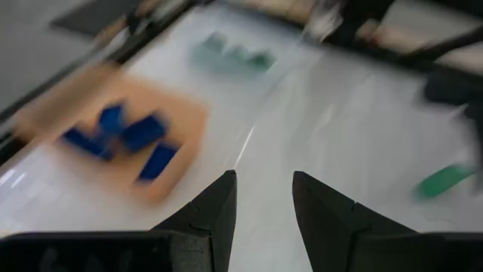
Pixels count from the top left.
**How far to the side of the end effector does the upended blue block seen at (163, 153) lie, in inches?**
4.4 left

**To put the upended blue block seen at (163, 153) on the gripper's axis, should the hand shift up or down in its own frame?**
down

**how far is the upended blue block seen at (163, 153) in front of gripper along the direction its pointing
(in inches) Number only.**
7.2

